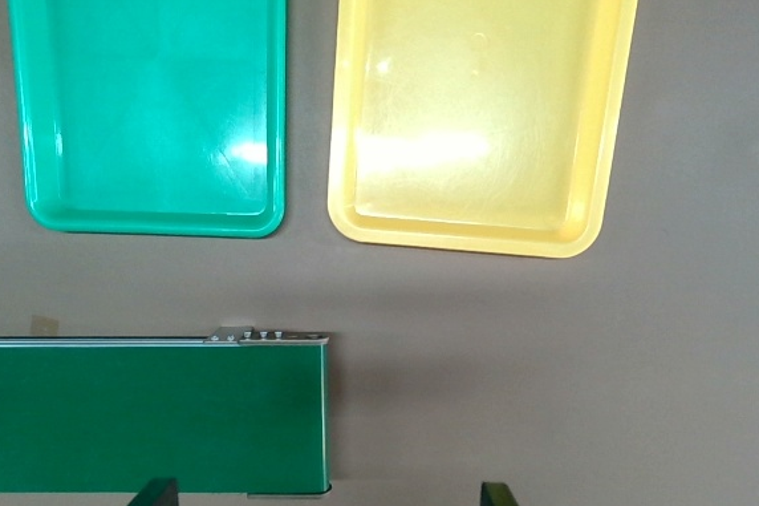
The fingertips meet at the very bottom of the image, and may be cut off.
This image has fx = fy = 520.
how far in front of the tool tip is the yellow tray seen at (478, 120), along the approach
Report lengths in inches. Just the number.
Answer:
14.3
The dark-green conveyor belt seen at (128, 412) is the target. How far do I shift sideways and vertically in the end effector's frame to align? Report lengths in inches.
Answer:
8.5 to the left, 3.0 down
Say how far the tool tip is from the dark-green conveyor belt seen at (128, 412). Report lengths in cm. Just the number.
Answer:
39.1
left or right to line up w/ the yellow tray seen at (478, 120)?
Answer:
right
